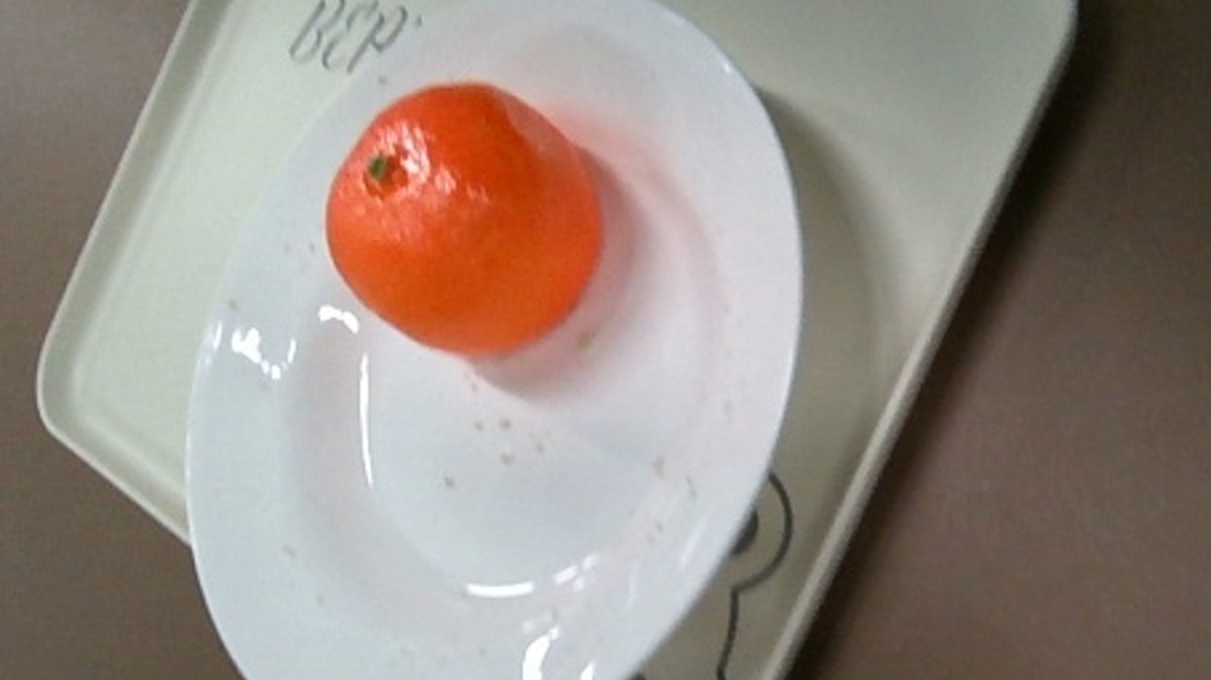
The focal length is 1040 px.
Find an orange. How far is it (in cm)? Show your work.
Pixel: (465, 217)
Edge pixels: (356, 145), (582, 296)
Apparent size = sqrt((582 - 356)**2 + (296 - 145)**2) = 272 px
Actual size ~ 6.9 cm
Depth = focal length * actual size / apparent size = 1040 * 6.9 / 272 = 26.4 cm
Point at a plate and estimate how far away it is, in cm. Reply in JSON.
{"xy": [537, 550], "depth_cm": 29.0}
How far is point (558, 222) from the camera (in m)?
0.27
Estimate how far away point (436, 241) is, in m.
0.26
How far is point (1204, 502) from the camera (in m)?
0.22
